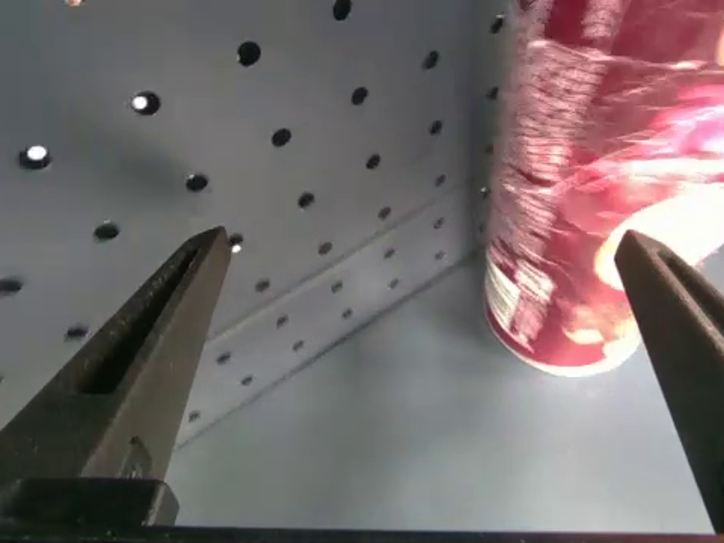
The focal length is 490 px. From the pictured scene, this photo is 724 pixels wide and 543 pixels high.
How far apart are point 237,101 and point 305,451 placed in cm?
13.4

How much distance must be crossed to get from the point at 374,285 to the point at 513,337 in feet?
0.197

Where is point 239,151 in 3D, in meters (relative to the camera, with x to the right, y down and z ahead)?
(-0.031, -0.031, 0.127)

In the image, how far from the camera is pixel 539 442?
18.5 centimetres

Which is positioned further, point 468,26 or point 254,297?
point 254,297

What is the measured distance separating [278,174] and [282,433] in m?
0.110

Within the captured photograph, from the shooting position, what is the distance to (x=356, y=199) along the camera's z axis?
164mm

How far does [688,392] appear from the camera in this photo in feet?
0.297

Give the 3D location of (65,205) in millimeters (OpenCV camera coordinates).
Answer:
(-66, -15, 112)

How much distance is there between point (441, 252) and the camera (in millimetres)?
219

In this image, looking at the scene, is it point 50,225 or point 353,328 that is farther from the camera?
point 353,328

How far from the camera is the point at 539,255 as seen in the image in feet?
0.498

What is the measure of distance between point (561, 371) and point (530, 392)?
1.6 centimetres

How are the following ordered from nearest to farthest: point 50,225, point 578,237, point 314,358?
1. point 50,225
2. point 578,237
3. point 314,358

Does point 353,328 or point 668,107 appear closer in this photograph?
point 668,107

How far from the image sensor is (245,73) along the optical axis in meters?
0.113

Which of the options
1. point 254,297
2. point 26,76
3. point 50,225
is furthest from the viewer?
point 254,297

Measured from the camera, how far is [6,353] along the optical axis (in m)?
0.130

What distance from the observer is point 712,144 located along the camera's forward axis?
106 millimetres

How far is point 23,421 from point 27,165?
0.055 m

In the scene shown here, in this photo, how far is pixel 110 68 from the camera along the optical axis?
3.86 inches

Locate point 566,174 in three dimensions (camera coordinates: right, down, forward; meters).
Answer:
(0.052, -0.025, 0.124)
